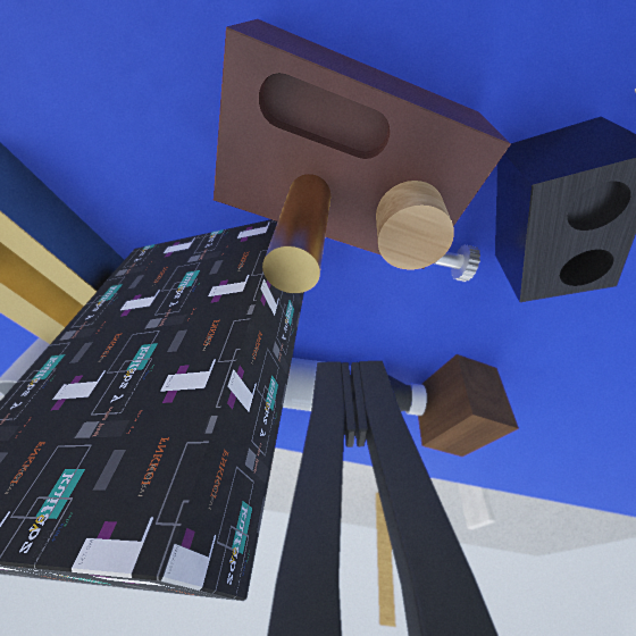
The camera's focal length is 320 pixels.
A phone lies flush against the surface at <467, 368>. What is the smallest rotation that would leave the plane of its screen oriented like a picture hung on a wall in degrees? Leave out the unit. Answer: 0
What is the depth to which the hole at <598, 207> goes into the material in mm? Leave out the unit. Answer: 7
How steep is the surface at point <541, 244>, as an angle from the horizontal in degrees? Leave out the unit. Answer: 0
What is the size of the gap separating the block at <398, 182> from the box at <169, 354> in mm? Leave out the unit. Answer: 24
